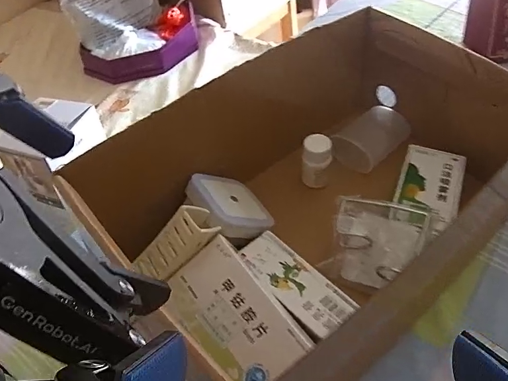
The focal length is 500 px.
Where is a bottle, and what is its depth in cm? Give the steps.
Position in the image: (317, 144)
Opposite edges: (315, 188), (318, 134)
Apparent size = sqrt((318 - 315)^2 + (188 - 134)^2) = 54 px
Real size ≈ 5.1 cm
Depth = focal length * real size / apparent size = 500 * 5.1 / 54 = 47.2 cm
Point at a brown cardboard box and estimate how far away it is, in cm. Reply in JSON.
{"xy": [241, 126], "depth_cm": 41.7}
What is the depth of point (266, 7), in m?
1.369
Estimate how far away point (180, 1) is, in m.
1.124
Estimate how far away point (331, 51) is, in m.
0.448
